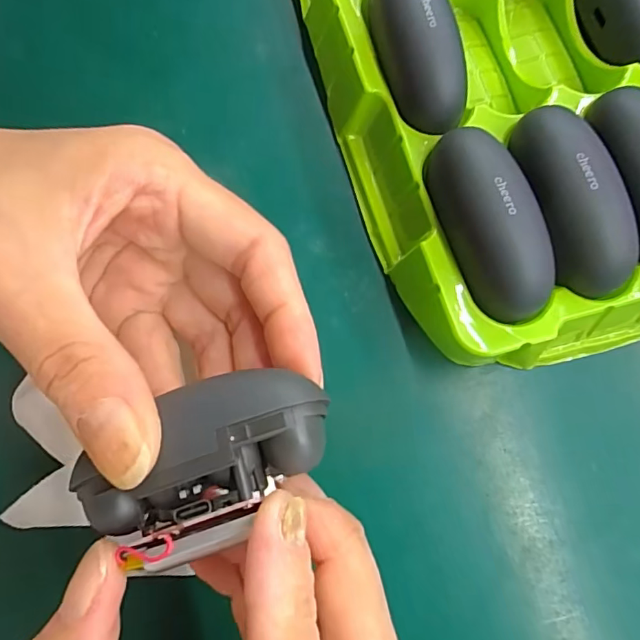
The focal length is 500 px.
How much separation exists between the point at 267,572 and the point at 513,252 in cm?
11.3

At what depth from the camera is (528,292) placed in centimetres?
15.6

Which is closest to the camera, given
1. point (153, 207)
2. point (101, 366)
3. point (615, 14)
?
point (101, 366)

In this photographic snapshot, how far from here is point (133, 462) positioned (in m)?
0.105

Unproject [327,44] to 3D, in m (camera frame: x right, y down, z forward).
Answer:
(0.003, -0.113, 0.203)

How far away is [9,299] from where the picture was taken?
0.366ft

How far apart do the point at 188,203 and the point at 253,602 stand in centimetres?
9.7

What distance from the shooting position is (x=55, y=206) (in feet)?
0.415

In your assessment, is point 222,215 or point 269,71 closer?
point 222,215

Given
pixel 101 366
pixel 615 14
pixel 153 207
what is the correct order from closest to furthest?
pixel 101 366 < pixel 153 207 < pixel 615 14

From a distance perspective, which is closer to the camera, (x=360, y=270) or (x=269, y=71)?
(x=360, y=270)

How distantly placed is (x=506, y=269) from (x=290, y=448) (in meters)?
0.089

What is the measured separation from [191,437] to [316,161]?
5.43 inches

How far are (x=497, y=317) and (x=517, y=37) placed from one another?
0.138m

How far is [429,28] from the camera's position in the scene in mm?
169

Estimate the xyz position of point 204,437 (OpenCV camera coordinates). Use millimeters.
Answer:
(-26, 27, 113)

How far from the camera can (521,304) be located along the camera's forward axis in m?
0.158

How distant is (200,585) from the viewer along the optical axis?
0.173 metres

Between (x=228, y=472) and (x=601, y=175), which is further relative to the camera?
(x=601, y=175)

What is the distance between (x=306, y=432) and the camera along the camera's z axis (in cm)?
11.5

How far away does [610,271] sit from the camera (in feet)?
0.527

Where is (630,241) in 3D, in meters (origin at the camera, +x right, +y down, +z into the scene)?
(0.098, -0.025, 0.156)

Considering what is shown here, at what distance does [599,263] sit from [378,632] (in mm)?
127
